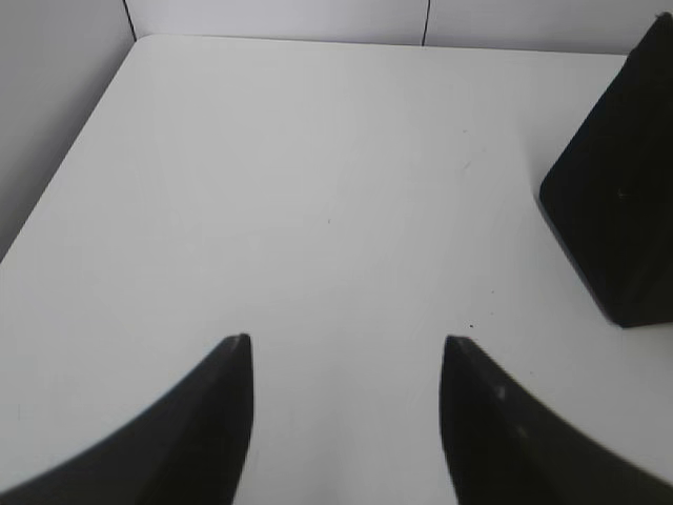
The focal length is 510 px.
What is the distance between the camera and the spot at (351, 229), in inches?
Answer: About 16.6 inches.
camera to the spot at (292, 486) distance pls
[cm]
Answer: About 28.5 centimeters from the camera.
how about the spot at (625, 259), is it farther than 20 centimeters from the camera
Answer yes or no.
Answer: Yes
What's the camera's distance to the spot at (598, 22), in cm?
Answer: I'd estimate 64.3 centimeters.
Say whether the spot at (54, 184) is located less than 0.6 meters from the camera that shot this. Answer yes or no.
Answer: Yes
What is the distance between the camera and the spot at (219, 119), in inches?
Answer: 20.5 inches.
